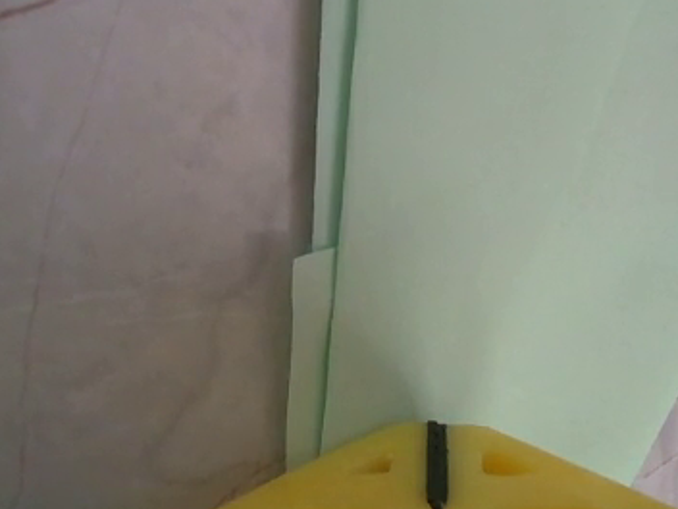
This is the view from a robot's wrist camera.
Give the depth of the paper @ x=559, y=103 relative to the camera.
Looks like 10 centimetres.
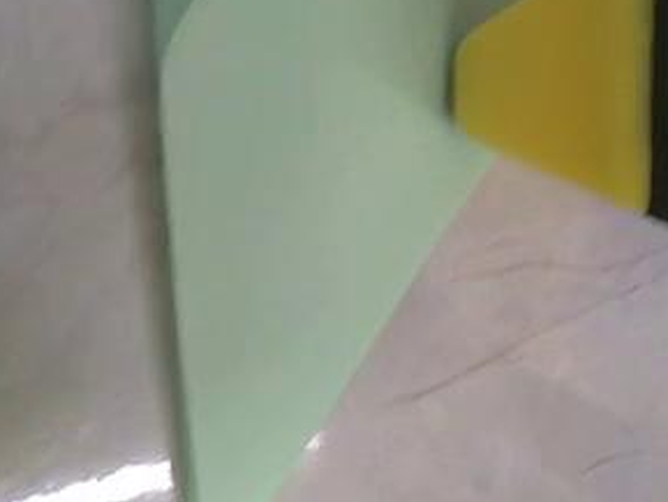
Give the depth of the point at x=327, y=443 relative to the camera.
Looks like 14 centimetres.
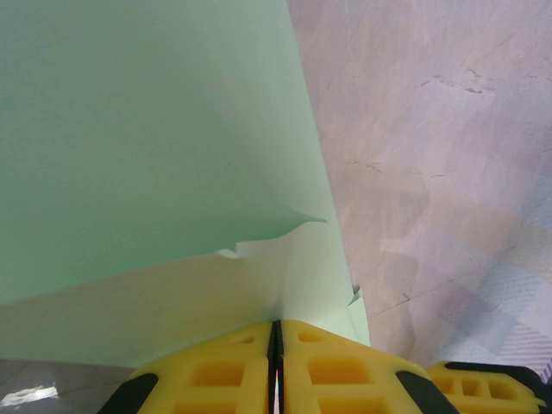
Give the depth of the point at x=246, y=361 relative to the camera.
Looks like 7 centimetres.
